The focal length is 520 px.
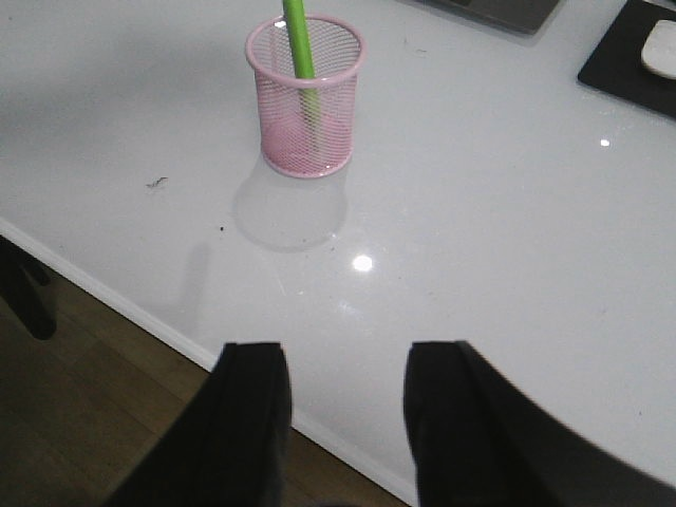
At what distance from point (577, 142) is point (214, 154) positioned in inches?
13.15

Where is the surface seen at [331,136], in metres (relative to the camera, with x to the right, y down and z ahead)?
(-0.003, -0.084, 0.417)

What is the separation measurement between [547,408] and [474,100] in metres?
0.31

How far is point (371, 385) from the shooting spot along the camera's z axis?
33.9 centimetres

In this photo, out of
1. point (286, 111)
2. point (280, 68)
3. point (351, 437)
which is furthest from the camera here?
point (280, 68)

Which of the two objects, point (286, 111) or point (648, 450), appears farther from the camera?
point (286, 111)

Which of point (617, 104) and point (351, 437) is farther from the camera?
point (617, 104)

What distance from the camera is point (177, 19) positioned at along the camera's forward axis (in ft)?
1.92

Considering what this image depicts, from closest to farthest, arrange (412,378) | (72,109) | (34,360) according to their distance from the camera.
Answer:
(412,378) < (72,109) < (34,360)

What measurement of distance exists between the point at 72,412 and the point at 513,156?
0.98 meters

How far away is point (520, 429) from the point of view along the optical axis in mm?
79

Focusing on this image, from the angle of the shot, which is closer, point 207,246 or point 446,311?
point 446,311

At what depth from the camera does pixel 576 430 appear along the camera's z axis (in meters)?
0.33

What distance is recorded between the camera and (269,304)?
0.37 metres

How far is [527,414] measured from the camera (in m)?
0.08

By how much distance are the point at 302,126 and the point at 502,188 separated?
0.596 ft

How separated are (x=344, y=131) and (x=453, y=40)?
0.789 ft

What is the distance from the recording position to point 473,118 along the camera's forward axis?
504 millimetres

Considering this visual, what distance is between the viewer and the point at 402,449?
0.32 meters

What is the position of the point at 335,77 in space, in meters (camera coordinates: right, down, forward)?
(0.000, -0.115, 0.367)

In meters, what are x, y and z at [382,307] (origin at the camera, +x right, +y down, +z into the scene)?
(0.035, 0.048, 0.374)

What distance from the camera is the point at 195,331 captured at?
1.169ft

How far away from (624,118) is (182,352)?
46.1cm
